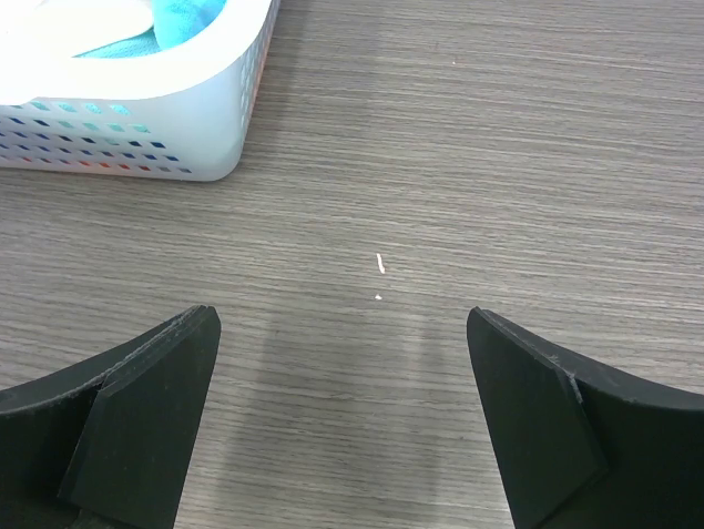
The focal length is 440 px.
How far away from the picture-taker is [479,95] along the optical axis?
25.9 cm

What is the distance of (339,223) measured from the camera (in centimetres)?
22.2

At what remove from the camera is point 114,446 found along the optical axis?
8.4 centimetres

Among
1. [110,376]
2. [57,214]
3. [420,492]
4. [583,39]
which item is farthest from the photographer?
[583,39]

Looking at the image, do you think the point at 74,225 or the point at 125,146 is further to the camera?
the point at 74,225

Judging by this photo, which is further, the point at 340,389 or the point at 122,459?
the point at 340,389

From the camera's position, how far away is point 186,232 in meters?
0.220

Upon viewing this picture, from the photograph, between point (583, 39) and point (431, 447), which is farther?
point (583, 39)

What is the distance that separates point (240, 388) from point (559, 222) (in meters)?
0.176

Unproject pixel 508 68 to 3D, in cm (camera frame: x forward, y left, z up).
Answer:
(26.9, -9.7, 12.2)

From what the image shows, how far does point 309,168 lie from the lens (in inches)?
9.32

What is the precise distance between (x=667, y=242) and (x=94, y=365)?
0.251 metres

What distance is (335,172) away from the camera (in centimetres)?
23.5

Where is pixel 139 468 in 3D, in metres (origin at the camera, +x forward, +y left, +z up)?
(0.094, 0.047, -0.045)

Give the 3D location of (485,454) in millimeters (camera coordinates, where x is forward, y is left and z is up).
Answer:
(176, -54, -77)

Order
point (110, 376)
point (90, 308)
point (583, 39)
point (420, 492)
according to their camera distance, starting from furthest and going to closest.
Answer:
point (583, 39) → point (90, 308) → point (420, 492) → point (110, 376)

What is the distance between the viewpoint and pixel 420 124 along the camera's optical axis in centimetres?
25.0

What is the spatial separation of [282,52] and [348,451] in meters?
0.236

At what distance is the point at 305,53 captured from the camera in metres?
0.274

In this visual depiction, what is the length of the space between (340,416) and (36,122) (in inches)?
6.35

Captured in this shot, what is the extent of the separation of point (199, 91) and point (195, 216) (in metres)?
0.100

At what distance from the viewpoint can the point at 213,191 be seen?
0.755 ft

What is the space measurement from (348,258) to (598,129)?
0.166 m
